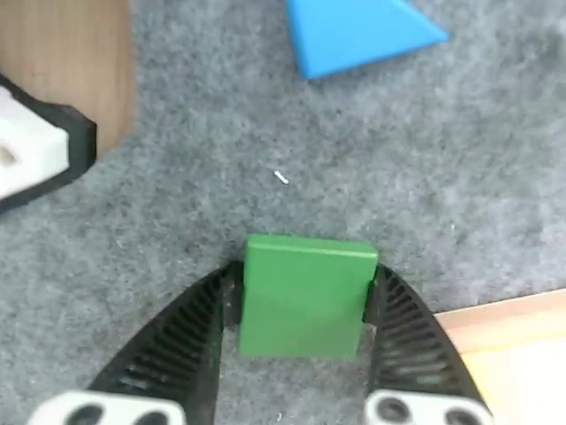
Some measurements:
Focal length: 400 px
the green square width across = 0.036 m
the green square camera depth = 0.115 m
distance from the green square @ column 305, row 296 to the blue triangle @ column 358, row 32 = 0.071 m
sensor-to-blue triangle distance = 0.095 m
